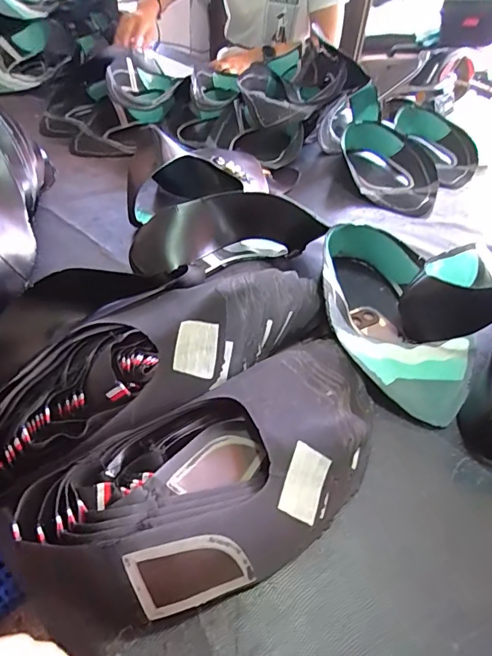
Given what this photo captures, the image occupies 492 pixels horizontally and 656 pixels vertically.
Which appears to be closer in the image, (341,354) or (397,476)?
(397,476)

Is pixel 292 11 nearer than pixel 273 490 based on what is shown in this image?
No

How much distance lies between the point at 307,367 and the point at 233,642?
0.21m

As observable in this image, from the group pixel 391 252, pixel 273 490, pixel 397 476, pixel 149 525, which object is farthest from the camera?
pixel 391 252

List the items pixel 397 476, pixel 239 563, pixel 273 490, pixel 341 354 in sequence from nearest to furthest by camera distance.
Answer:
pixel 239 563
pixel 273 490
pixel 397 476
pixel 341 354

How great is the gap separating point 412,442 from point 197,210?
316mm

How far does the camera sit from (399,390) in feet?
1.39

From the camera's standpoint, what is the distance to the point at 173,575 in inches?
10.62

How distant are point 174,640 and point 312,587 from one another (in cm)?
9.2

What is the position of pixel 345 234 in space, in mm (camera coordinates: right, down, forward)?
(122, -115, 561)

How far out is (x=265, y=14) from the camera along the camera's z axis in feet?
4.20

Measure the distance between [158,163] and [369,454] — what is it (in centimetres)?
42.6

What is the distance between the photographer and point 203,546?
280 millimetres

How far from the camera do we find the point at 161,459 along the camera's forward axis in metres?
0.30

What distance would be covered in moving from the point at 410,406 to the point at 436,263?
0.17 metres

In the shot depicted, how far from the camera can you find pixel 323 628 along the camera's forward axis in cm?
28.2

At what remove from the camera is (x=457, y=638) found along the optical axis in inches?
11.33

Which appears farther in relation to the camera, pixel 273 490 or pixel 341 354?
pixel 341 354

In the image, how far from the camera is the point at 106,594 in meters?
0.26

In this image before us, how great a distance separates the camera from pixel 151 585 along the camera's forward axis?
0.867 feet

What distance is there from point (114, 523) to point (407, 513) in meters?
0.22

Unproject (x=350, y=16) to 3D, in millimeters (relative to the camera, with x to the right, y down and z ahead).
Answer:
(436, -1301, 1904)

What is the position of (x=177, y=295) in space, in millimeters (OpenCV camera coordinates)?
(-61, -29, 405)
